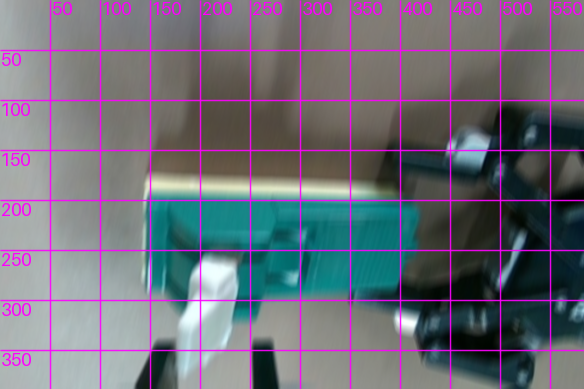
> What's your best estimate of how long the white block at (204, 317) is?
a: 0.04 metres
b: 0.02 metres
a
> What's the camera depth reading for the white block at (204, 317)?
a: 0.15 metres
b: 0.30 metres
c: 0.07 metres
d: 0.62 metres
a
